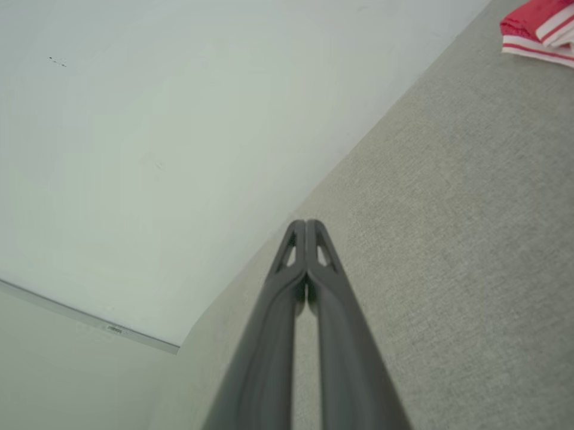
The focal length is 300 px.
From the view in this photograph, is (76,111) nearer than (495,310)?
No

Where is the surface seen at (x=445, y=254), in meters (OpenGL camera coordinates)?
(0.109, -0.027, -0.195)

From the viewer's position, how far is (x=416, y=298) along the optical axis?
7.80 inches

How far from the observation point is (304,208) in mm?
481

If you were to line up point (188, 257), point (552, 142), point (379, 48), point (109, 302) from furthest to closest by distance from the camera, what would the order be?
point (109, 302), point (188, 257), point (379, 48), point (552, 142)

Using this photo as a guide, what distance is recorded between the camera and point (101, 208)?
0.763 m

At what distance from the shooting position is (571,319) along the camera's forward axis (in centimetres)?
12.4

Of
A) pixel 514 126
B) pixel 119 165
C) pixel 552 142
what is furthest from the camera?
pixel 119 165

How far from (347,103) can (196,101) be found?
301 millimetres

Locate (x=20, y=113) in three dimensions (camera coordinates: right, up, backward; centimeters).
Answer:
(-56.9, 21.7, -63.0)

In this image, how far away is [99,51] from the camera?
21.60 inches

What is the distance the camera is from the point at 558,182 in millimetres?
155

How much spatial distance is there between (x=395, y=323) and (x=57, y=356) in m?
1.164

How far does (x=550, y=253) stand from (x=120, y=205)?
830 mm

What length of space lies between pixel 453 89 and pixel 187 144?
1.731 ft

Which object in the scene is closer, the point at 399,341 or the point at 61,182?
the point at 399,341

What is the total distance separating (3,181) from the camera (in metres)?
0.733

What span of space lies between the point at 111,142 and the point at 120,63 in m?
0.174

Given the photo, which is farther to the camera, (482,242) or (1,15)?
(1,15)

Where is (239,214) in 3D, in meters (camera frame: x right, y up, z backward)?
(-0.119, 0.003, -0.746)

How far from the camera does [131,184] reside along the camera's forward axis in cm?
71.6

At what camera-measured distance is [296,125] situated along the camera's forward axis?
60.3cm

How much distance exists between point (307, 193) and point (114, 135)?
44.0 cm
